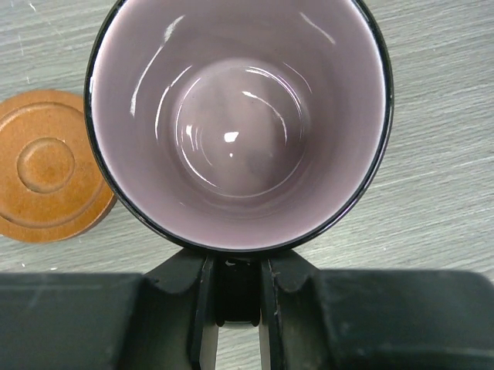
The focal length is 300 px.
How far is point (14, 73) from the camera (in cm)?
22.6
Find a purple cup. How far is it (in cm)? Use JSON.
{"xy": [239, 116], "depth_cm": 14.1}
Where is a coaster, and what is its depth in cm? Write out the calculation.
Pixel: (55, 194)
Opposite edges: (57, 91), (57, 240)
Apparent size = 240 - 91 = 149 px
Physical size ≈ 10.6 cm
Depth = focal length × physical size / apparent size = 300 × 10.6 / 149 = 21.3 cm
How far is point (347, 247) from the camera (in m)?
0.223
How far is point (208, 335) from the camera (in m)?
0.073
